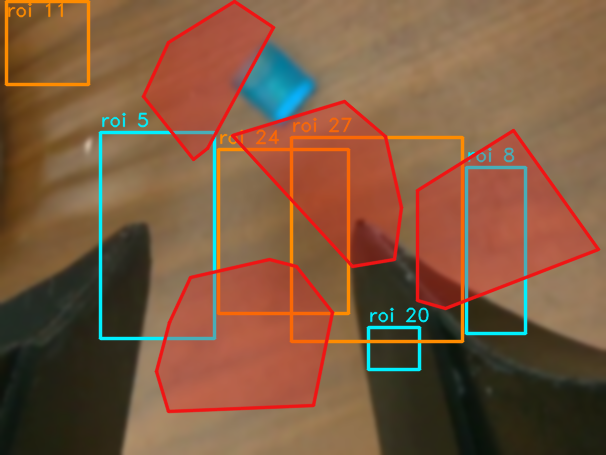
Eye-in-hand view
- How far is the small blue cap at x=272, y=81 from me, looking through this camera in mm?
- 266 mm.
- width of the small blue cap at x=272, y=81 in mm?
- 32 mm.
